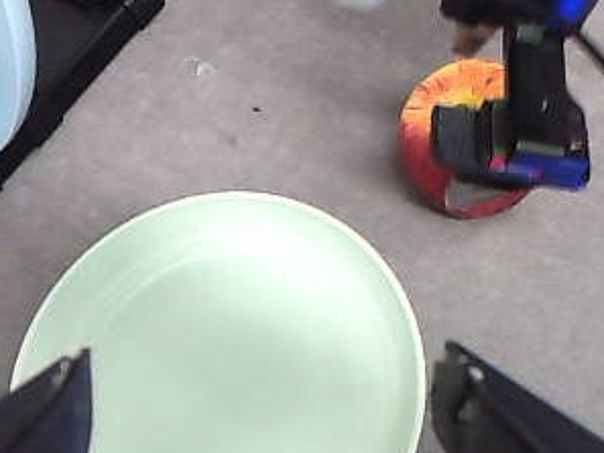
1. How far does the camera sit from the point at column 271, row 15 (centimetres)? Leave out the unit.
56.0
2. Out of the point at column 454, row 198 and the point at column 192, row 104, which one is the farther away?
point at column 192, row 104
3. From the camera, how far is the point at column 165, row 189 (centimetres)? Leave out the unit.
51.8
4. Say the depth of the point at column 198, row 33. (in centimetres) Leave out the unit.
56.3
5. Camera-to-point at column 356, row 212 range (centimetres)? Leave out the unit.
49.1
